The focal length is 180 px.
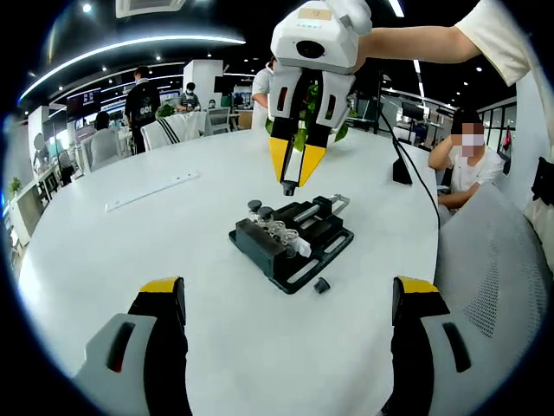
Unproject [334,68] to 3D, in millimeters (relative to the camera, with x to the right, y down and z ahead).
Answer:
(47, -126, 136)

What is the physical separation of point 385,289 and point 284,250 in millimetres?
144

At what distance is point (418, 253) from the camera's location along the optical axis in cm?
24.1

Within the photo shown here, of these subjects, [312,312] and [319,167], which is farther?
[319,167]

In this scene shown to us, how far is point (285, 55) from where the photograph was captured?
0.13m

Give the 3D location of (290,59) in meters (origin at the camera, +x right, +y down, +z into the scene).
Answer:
(0.005, -0.134, 0.134)

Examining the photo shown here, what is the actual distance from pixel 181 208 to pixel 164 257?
0.14 meters

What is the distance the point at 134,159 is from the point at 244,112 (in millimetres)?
3618

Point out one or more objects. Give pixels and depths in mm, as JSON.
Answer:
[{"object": "vise", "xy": [260, 245], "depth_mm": 204}, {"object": "rubber stopper", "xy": [287, 185], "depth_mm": 196}]

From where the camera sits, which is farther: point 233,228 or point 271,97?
point 233,228

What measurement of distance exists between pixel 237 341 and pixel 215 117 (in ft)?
10.46

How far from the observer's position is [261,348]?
13.1 centimetres

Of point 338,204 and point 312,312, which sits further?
point 338,204

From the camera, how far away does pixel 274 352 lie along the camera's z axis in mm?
129

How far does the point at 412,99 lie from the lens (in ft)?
13.61

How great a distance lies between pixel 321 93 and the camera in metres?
0.16

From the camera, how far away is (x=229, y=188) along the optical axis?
0.42 m

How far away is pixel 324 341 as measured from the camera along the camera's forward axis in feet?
0.46
